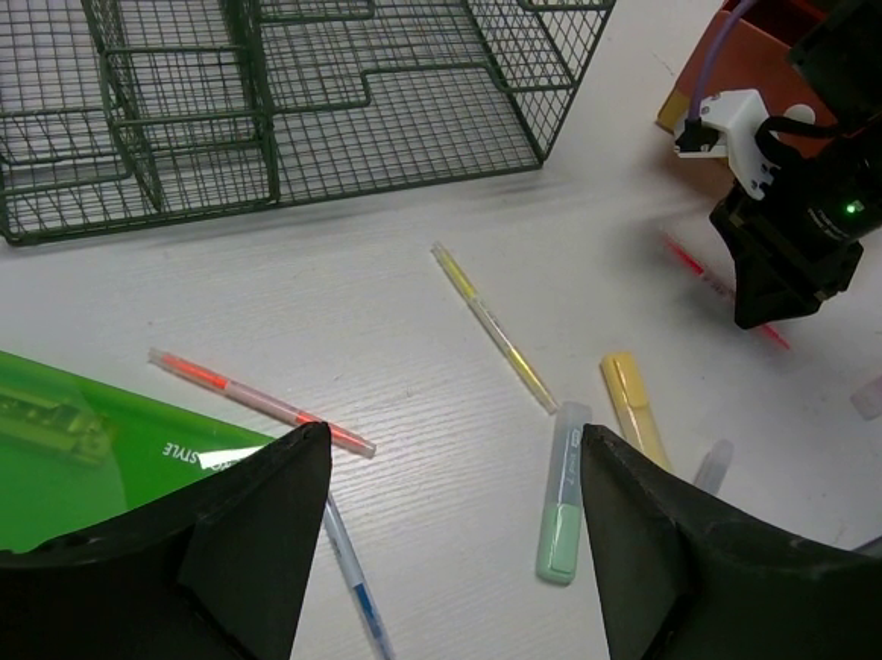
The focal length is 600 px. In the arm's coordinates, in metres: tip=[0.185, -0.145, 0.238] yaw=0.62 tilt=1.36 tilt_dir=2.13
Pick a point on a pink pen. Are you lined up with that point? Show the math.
Pink pen: pixel (170, 363)
Where the gripper would land if it went straight down: (372, 568)
Error right in the picture ≈ -0.136 m
Error up in the picture ≈ 0.118 m
Picture right, in the arm's axes = (cos(yaw), sin(yaw)) = (cos(0.62), sin(0.62)) = (0.814, 0.581)
Picture up, in the arm's axes = (-sin(yaw), cos(yaw)) = (-0.581, 0.814)
Move = error right × picture right + error up × picture up = -0.136 × (0.814, 0.581) + 0.118 × (-0.581, 0.814) = (-0.179, 0.017) m
Goal = tip + move = (0.185, -0.145) + (-0.179, 0.017) = (0.006, -0.128) m
Distance to move = √((-0.179)² + 0.017²) = 0.180 m
Lined up (within 0.02 m)? 0.180 ≥ 0.02, so no
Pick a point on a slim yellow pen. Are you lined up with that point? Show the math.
Slim yellow pen: pixel (444, 257)
Where the gripper would land if it went straight down: (372, 568)
Error right in the picture ≈ 0.035 m
Error up in the picture ≈ 0.223 m
Picture right, in the arm's axes = (cos(yaw), sin(yaw)) = (cos(0.62), sin(0.62)) = (0.814, 0.581)
Picture up, in the arm's axes = (-sin(yaw), cos(yaw)) = (-0.581, 0.814)
Move = error right × picture right + error up × picture up = 0.035 × (0.814, 0.581) + 0.223 × (-0.581, 0.814) = (-0.101, 0.202) m
Goal = tip + move = (0.185, -0.145) + (-0.101, 0.202) = (0.084, 0.057) m
Distance to move = √((-0.101)² + 0.202²) = 0.226 m
Lined up (within 0.02 m)? 0.226 ≥ 0.02, so no
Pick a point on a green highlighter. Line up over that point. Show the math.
Green highlighter: pixel (562, 509)
Where the gripper would land if it went straight down: (372, 568)
Error right in the picture ≈ 0.114 m
Error up in the picture ≈ 0.038 m
Picture right, in the arm's axes = (cos(yaw), sin(yaw)) = (cos(0.62), sin(0.62)) = (0.814, 0.581)
Picture up, in the arm's axes = (-sin(yaw), cos(yaw)) = (-0.581, 0.814)
Move = error right × picture right + error up × picture up = 0.114 × (0.814, 0.581) + 0.038 × (-0.581, 0.814) = (0.071, 0.097) m
Goal = tip + move = (0.185, -0.145) + (0.071, 0.097) = (0.256, -0.048) m
Distance to move = √(0.071² + 0.097²) = 0.120 m
Lined up already (within 0.02 m)? 0.120 ≥ 0.02, so no
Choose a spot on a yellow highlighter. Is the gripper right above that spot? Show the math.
Yellow highlighter: pixel (626, 386)
Where the gripper would land if it went straight down: (372, 568)
Error right in the picture ≈ 0.166 m
Error up in the picture ≈ 0.126 m
Picture right, in the arm's axes = (cos(yaw), sin(yaw)) = (cos(0.62), sin(0.62)) = (0.814, 0.581)
Picture up, in the arm's axes = (-sin(yaw), cos(yaw)) = (-0.581, 0.814)
Move = error right × picture right + error up × picture up = 0.166 × (0.814, 0.581) + 0.126 × (-0.581, 0.814) = (0.062, 0.199) m
Goal = tip + move = (0.185, -0.145) + (0.062, 0.199) = (0.247, 0.054) m
Distance to move = √(0.062² + 0.199²) = 0.208 m
Lined up (within 0.02 m)? 0.208 ≥ 0.02, so no
